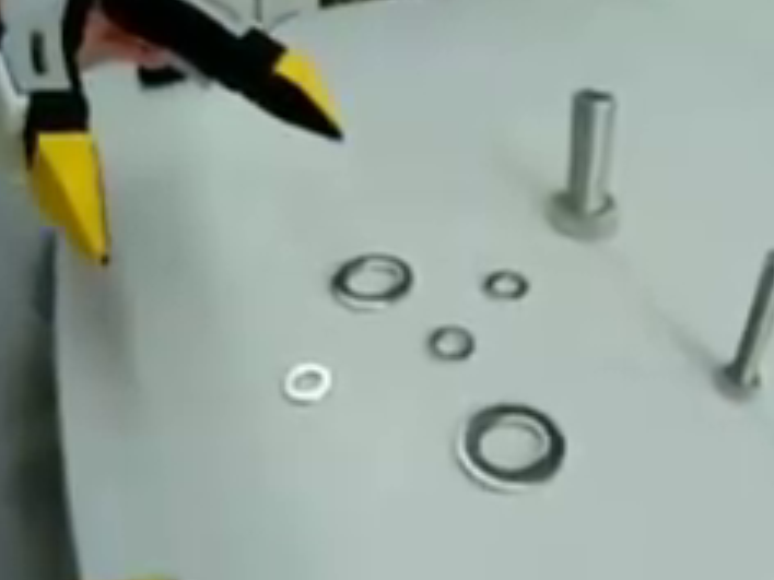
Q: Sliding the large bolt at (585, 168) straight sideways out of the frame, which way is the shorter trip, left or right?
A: right
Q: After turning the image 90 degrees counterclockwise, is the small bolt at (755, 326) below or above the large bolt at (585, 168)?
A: above
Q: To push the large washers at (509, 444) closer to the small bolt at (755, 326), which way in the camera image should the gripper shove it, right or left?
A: right
